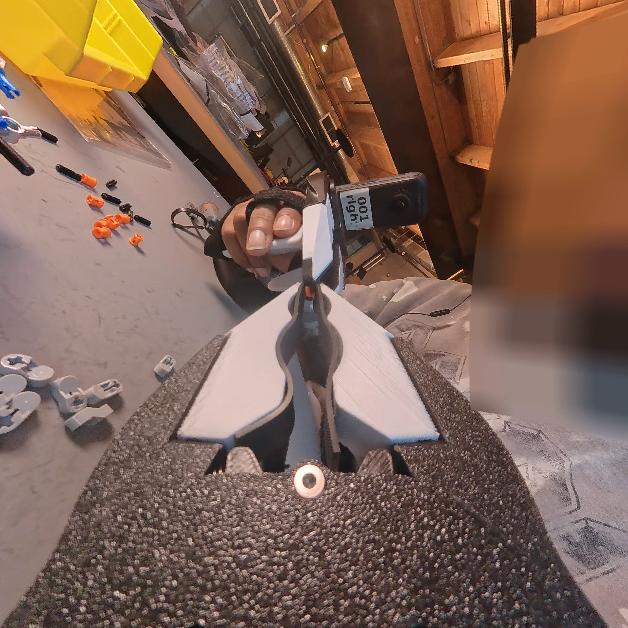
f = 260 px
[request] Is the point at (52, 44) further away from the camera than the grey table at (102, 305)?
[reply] Yes.
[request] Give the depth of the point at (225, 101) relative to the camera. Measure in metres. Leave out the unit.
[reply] 0.543
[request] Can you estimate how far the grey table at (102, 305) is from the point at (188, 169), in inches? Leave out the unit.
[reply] 17.4
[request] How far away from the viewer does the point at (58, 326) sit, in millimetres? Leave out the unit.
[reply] 126
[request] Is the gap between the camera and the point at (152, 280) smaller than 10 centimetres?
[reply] No.
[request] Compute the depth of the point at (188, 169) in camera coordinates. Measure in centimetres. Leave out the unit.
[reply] 49.0
